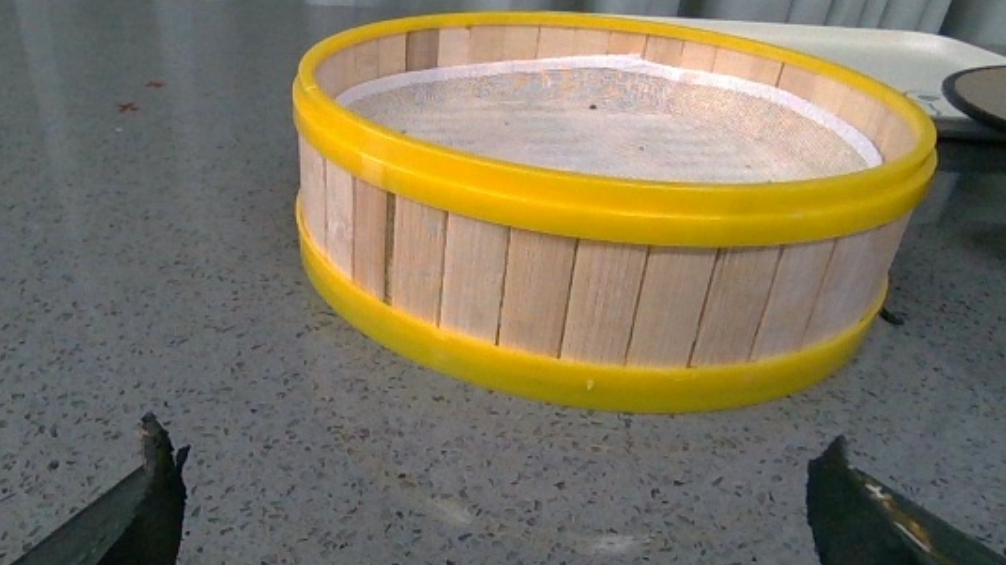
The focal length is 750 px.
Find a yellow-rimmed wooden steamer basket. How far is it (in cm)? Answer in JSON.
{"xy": [524, 276], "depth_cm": 19.7}
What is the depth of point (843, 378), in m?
0.233
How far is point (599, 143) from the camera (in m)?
0.322
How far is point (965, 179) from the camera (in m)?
0.396
